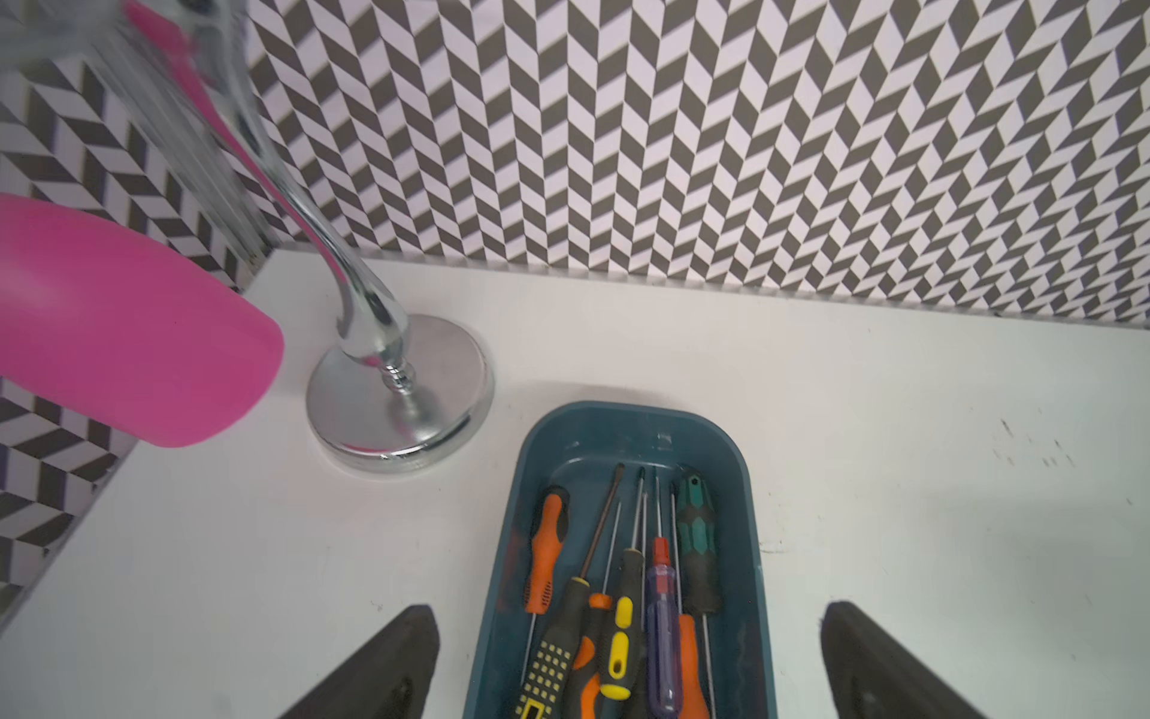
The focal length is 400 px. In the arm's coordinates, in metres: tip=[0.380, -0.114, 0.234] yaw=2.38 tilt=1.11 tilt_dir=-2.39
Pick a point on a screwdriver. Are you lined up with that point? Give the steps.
Screwdriver: at (696, 507)
Going straight down, the gripper lands at: (568, 666)
Error right in the image ≈ 0.094 m
Error up in the image ≈ 0.096 m
Image right, in the arm's axes = (cos(yaw), sin(yaw)) = (cos(2.38), sin(2.38)) = (-0.724, 0.690)
Image up, in the arm's axes = (-sin(yaw), cos(yaw)) = (-0.690, -0.724)
Move = error right * image right + error up * image up = 0.094 * (-0.724, 0.690) + 0.096 * (-0.690, -0.724) = (-0.134, -0.005) m
Target = tip + move = (0.380, -0.114) + (-0.134, -0.005) = (0.246, -0.119) m
Distance to move = sqrt((-0.134)^2 + (-0.005)^2) = 0.134 m
Lined up (within 0.02 m)? 0.134 >= 0.02, so no
